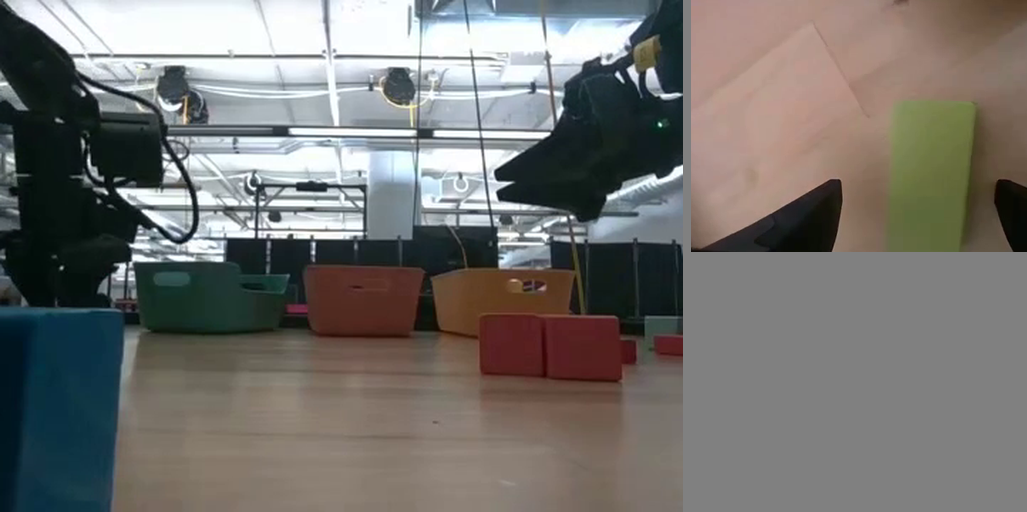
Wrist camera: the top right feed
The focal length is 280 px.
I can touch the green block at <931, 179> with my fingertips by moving 0.5 centimetres right, 0.9 centimetres up and 0.4 centimetres back.
